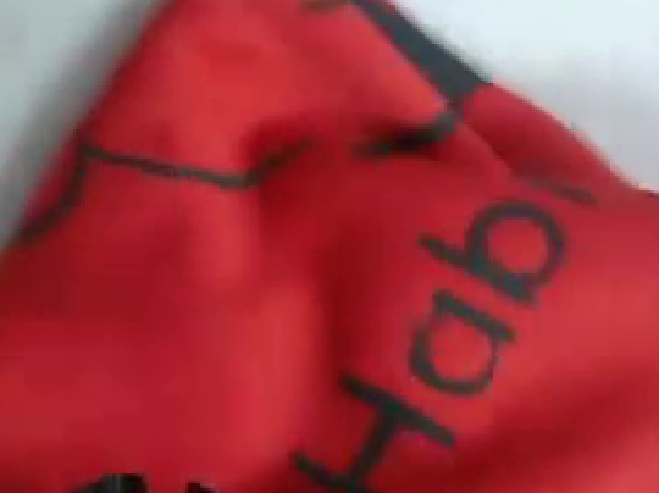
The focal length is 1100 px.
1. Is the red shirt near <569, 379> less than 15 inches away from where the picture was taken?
Yep
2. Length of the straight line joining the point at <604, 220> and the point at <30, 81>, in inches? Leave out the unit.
3.5
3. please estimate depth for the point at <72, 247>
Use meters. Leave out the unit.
0.164
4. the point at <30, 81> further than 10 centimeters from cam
Yep
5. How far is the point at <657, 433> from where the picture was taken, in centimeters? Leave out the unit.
16.2
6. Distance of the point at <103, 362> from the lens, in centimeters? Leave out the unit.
16.0
